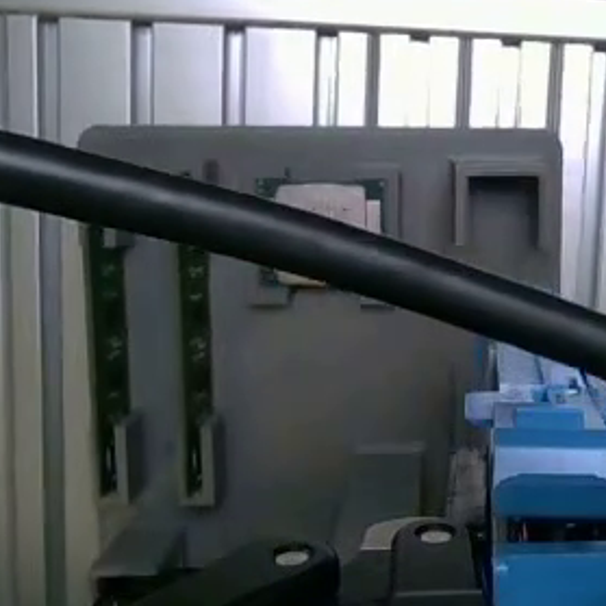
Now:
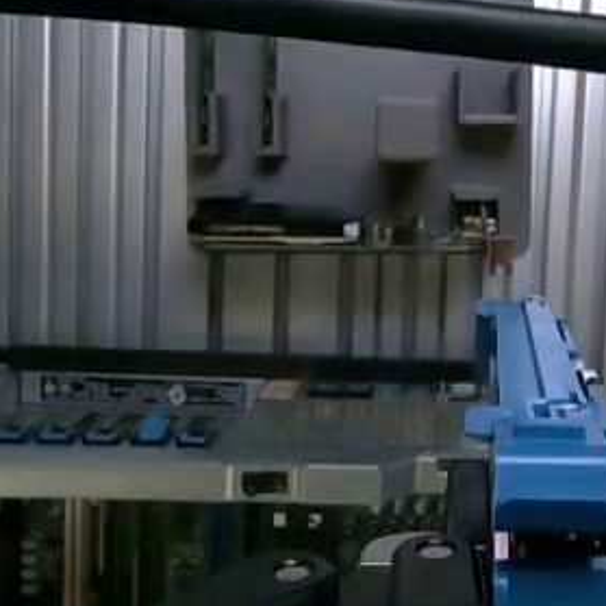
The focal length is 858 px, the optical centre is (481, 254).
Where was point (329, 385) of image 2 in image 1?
out of view
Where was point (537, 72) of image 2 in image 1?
hidden
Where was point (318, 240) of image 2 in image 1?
out of view
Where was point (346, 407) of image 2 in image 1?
out of view
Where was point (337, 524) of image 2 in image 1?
out of view
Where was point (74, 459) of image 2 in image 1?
out of view
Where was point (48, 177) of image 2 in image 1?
out of view
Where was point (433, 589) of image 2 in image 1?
on the gripper
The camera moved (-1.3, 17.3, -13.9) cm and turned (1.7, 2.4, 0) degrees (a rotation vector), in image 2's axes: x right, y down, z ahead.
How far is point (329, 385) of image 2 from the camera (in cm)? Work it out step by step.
Same point in image 1: out of view, so can't triangulate
Depth ≈ 51.2 cm
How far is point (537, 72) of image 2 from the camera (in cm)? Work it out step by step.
Same point in image 1: hidden, so can't triangulate
Depth ≈ 52.9 cm
